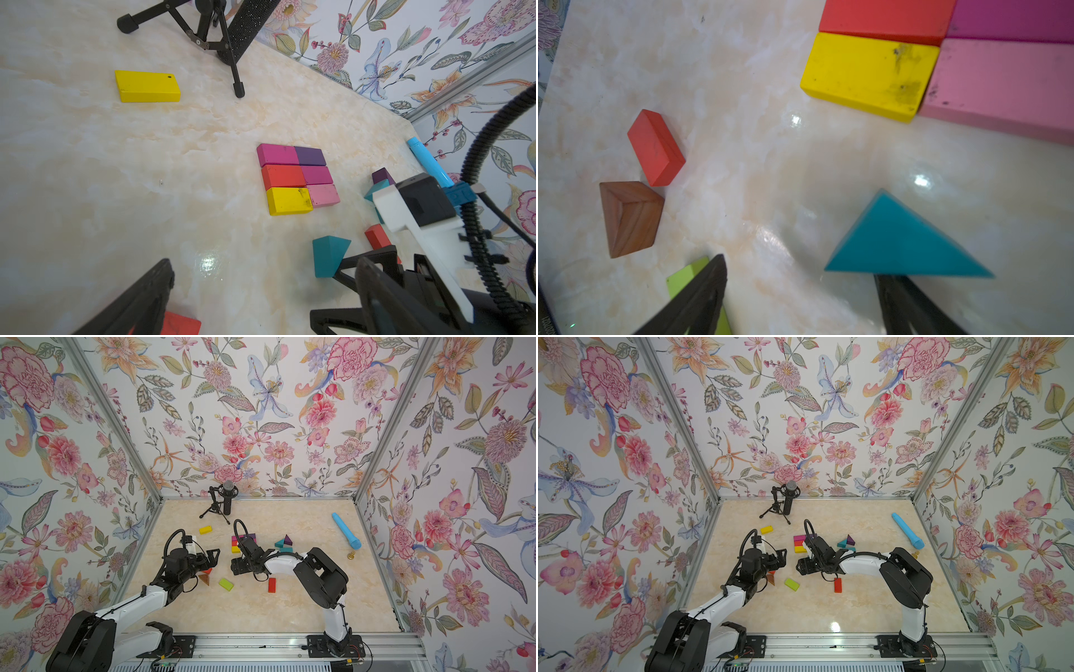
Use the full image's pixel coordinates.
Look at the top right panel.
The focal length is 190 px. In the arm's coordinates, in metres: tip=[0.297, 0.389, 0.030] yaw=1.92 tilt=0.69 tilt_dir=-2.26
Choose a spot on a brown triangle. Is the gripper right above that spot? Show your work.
Brown triangle: at (631, 217)
Going straight down, the gripper lands at: (812, 255)
Gap right in the image ≈ -0.142 m
Gap up in the image ≈ 0.014 m
Image right, in the arm's axes = (cos(yaw), sin(yaw)) = (cos(1.92), sin(1.92)) = (-0.342, 0.940)
Image up, in the arm's axes = (-sin(yaw), cos(yaw)) = (-0.940, -0.342)
Move = gap right × image right + gap up × image up = -0.142 × (-0.342, 0.940) + 0.014 × (-0.940, -0.342) = (0.035, -0.138) m
Goal = tip + move = (0.297, 0.389) + (0.035, -0.138) = (0.332, 0.251) m
Length of the move = √(0.035² + (-0.138)²) = 0.142 m
Lined up (within 0.02 m)? 0.142 ≥ 0.02, so no
